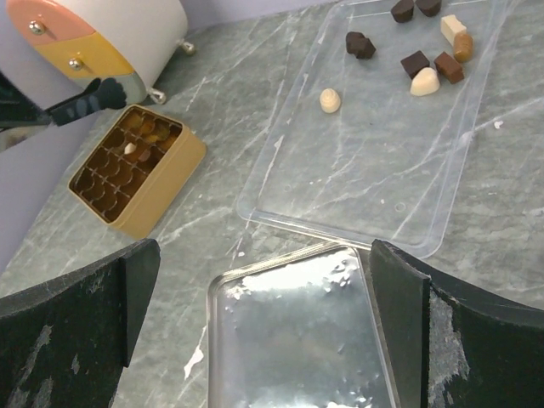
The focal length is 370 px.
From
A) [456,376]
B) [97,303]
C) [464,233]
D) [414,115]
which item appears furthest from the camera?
[414,115]

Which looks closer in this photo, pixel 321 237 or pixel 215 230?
pixel 321 237

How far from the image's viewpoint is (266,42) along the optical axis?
638mm

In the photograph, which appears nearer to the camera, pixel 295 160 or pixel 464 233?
pixel 464 233

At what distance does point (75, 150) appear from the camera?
792mm

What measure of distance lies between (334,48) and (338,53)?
16 millimetres

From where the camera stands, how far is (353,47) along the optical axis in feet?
1.632

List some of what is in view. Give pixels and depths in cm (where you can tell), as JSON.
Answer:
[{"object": "clear tray", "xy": [354, 179]}, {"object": "blade", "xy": [93, 96], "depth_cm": 49.3}]

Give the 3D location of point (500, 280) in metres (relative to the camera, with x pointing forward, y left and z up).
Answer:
(0.310, -0.195, -0.066)

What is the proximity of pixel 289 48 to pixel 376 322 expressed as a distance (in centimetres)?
45.3

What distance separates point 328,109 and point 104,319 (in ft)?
1.413

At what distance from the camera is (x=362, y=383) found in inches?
12.71

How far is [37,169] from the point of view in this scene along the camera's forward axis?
738mm

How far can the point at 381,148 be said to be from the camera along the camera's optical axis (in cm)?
42.8

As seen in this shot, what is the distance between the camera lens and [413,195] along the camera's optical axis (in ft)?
1.256

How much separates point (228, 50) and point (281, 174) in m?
0.335

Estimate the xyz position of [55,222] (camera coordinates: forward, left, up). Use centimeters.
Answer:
(69.1, 40.4, -3.4)

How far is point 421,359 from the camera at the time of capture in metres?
0.096
